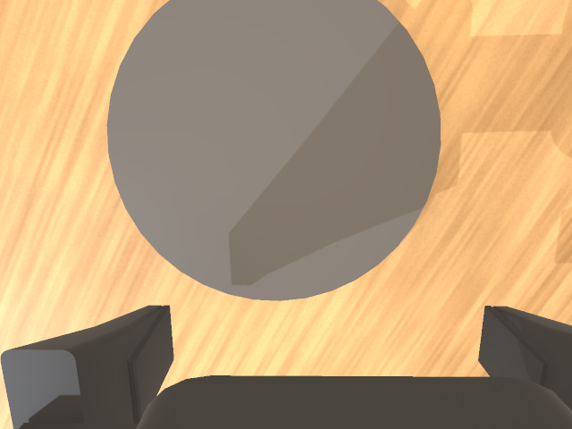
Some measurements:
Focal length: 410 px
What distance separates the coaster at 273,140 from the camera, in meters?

0.127 m

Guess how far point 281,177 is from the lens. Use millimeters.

129 mm

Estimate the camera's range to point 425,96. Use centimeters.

12.4 cm

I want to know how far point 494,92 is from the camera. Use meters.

0.128 m

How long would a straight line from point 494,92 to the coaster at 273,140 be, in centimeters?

7.0 cm

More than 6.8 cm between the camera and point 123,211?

Yes

